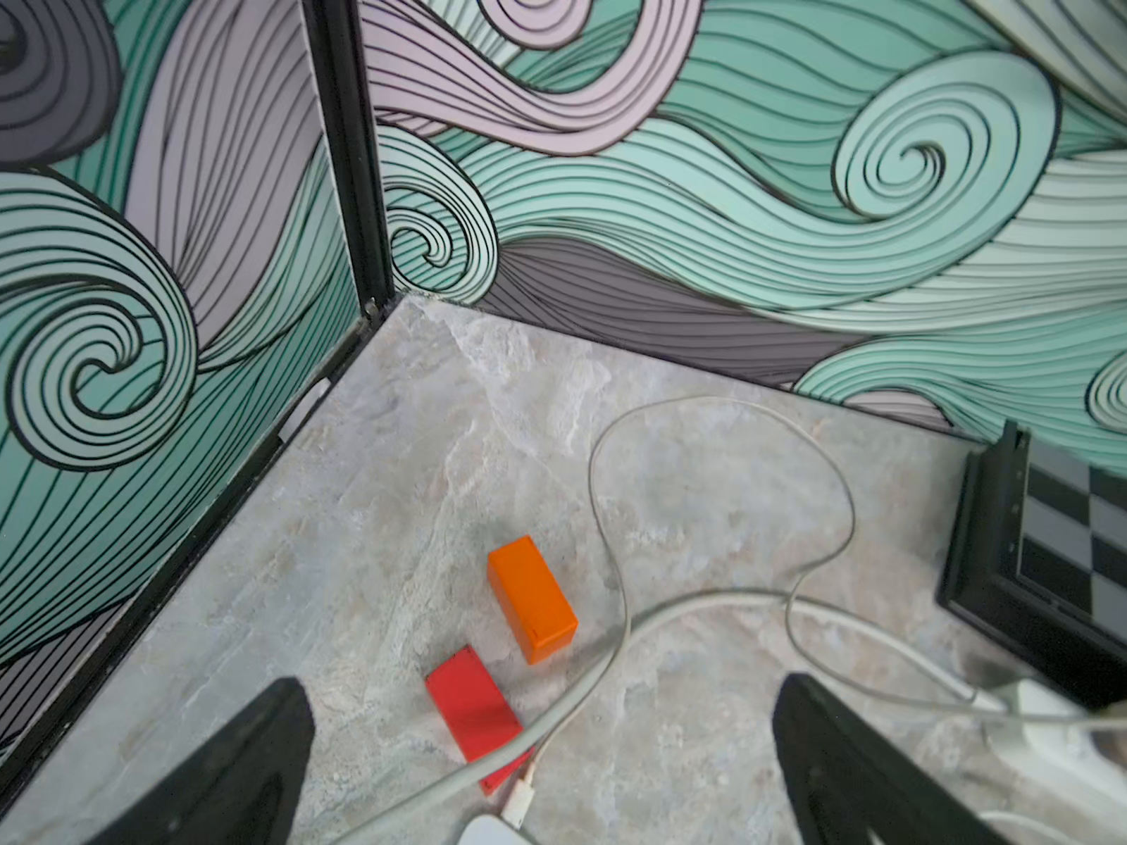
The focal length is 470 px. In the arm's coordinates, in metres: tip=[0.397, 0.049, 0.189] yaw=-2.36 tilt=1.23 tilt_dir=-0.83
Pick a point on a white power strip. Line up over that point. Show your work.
White power strip: at (1052, 752)
Going straight down, the gripper lands at: (499, 819)
Error right in the picture ≈ 0.312 m
Error up in the picture ≈ 0.031 m
Picture right, in the arm's axes = (cos(yaw), sin(yaw)) = (cos(-2.36), sin(-2.36)) = (-0.710, -0.704)
Picture up, in the arm's axes = (-sin(yaw), cos(yaw)) = (0.704, -0.710)
Move = error right × picture right + error up × picture up = 0.312 × (-0.710, -0.704) + 0.031 × (0.704, -0.710) = (-0.200, -0.242) m
New position = tip + move = (0.397, 0.049) + (-0.200, -0.242) = (0.197, -0.193) m
Length of the move = √((-0.200)² + (-0.242)²) = 0.314 m
Lined up already (within 0.02 m)? 0.314 ≥ 0.02, so no
